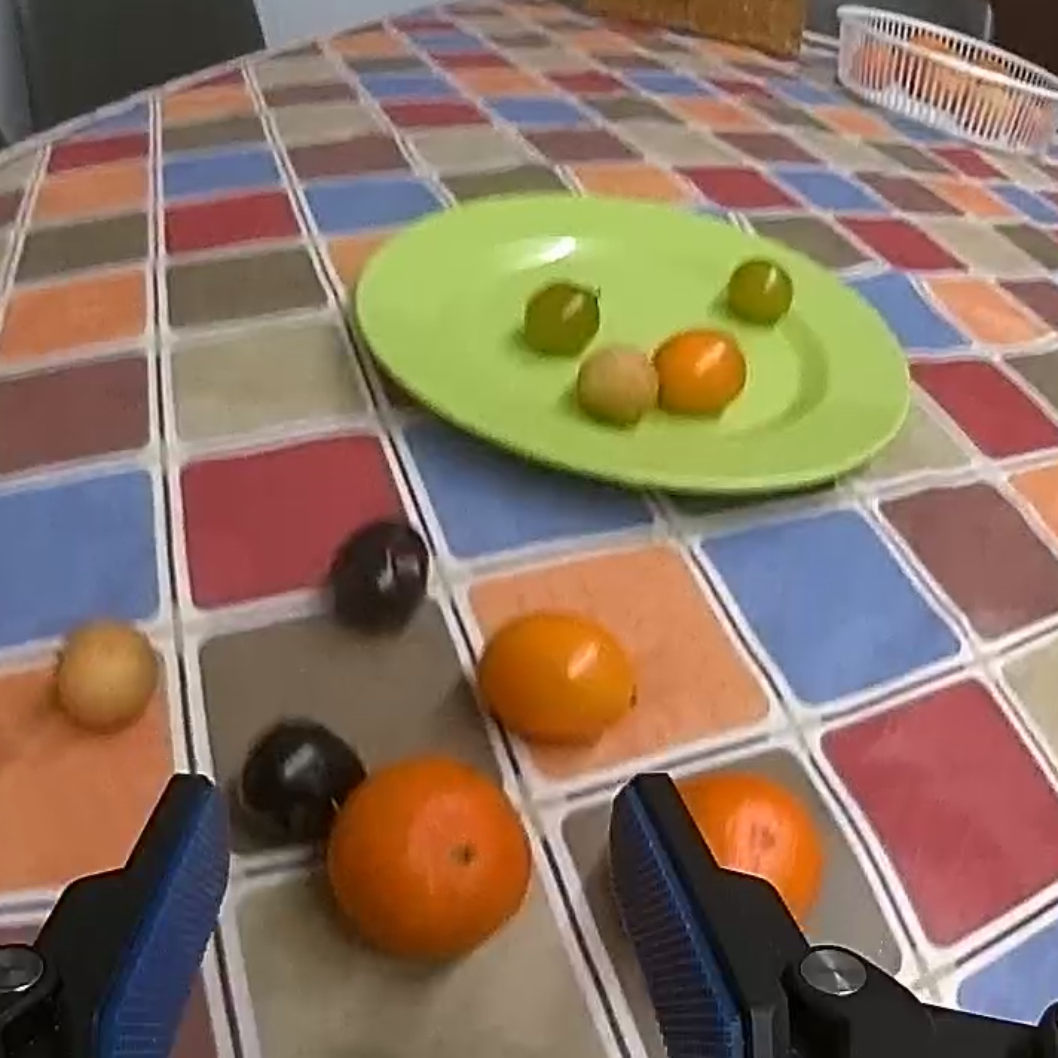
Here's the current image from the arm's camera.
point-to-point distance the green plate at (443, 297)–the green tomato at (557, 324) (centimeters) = 6
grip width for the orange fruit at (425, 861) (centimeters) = 4
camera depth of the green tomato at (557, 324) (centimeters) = 33
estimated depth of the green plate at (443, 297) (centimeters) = 36
